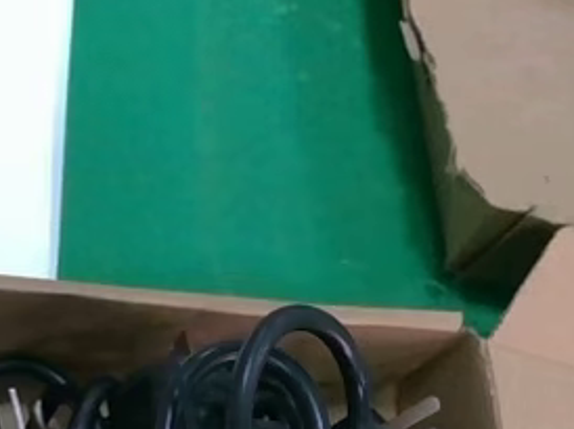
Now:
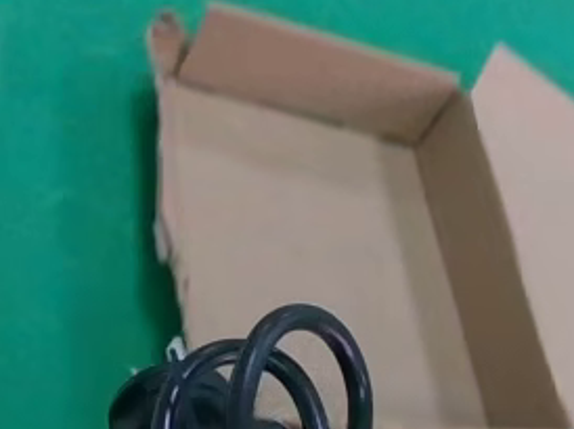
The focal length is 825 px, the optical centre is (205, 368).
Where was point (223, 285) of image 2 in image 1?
[457, 106]
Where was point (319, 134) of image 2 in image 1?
out of view
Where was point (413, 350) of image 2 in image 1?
out of view
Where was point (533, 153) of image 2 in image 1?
out of view
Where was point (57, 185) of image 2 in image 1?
out of view
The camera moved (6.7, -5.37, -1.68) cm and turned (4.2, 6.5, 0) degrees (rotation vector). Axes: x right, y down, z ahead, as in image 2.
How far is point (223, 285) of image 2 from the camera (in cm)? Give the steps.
Same point in image 1: (457, 106)
Lens distortion: small
Without the rotation = (457, 106) rotated by (-4.2, -6.5, 0) degrees = (354, 177)
Shift in x = 354 − 223 = 131 px
Pixels from centre = 354 − 205 = 149 px
Depth = (focal length × move right − pixels from centre × move ahead) ÷ shift = (825 × 6.7 − 149 × (-1.68)) ÷ 131 = (5527.5 − (-250.32)) ÷ 131 = 5777.82 ÷ 131 = 44.1 cm
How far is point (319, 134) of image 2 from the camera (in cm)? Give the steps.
Same point in image 1: out of view, so can't triangulate
Depth by eye ≈ 51.7 cm
